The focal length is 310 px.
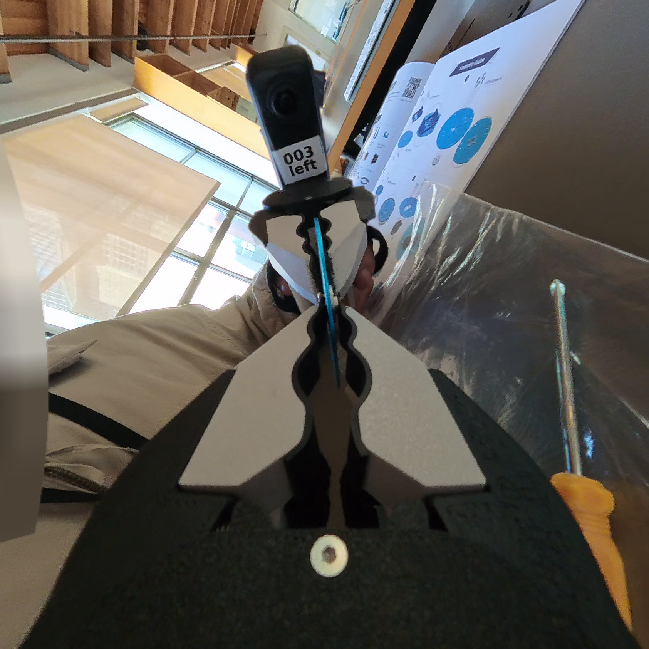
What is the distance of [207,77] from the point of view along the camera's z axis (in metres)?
4.950

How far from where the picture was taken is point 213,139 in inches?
169.62

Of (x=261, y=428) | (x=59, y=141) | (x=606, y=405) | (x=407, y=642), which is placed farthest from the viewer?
(x=59, y=141)

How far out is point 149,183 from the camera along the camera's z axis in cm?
295.4

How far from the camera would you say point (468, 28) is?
12.53 inches

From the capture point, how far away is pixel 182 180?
3.245m

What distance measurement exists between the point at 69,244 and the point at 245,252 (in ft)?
5.027

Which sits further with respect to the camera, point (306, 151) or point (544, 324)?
point (306, 151)

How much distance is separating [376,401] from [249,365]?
0.136ft

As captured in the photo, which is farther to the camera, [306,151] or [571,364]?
[306,151]

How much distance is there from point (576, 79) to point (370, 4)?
1.804m

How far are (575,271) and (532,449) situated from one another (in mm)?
75

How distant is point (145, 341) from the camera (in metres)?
0.368

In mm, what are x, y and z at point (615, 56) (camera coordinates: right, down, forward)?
(135, -123, 147)

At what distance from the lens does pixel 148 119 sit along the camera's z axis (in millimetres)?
3974

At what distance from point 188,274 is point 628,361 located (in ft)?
9.715

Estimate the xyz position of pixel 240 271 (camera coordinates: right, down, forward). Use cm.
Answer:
(-82.6, -50.7, 314.0)

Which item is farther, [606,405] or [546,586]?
[606,405]

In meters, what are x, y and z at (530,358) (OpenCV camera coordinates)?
(0.088, 0.015, 0.130)

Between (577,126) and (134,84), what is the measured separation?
5.385 metres

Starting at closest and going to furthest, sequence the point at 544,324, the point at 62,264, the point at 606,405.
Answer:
1. the point at 606,405
2. the point at 544,324
3. the point at 62,264

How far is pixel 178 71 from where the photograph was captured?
4380 mm

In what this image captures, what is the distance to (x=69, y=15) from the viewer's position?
3.348 metres
